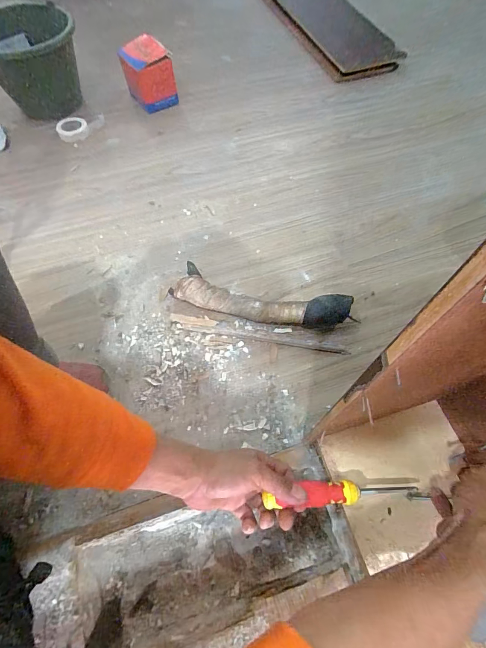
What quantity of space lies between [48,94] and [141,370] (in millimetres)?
683

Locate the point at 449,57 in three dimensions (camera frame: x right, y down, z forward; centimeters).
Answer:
(57.9, -74.6, 94.2)

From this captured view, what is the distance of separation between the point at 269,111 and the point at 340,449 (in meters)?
0.843

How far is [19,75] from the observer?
71.0 centimetres

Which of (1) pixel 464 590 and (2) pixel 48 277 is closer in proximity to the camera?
(1) pixel 464 590

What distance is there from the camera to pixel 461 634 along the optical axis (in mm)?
223

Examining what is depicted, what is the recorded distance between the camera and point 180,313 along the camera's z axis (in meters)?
0.592

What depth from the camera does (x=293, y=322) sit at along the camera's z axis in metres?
0.562

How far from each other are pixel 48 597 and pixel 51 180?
77.7 centimetres

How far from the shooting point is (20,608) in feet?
0.707

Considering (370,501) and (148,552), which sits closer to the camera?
(370,501)

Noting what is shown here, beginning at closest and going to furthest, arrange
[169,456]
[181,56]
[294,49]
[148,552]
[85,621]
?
[169,456] → [85,621] → [148,552] → [294,49] → [181,56]

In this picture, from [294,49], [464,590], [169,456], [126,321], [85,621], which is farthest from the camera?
[294,49]

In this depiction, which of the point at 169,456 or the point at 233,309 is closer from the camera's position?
the point at 169,456

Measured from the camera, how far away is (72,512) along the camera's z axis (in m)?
0.461

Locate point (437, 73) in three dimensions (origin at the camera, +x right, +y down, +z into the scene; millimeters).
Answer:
(547, -704, 942)

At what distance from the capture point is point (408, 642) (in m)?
0.207

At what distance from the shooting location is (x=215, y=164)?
77.8cm

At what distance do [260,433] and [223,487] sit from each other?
0.513ft

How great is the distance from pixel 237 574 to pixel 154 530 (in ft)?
0.422

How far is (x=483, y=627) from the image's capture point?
1.291 feet

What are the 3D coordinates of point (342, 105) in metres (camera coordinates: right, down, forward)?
(0.258, -0.566, 0.870)

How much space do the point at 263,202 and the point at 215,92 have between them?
46.1 centimetres
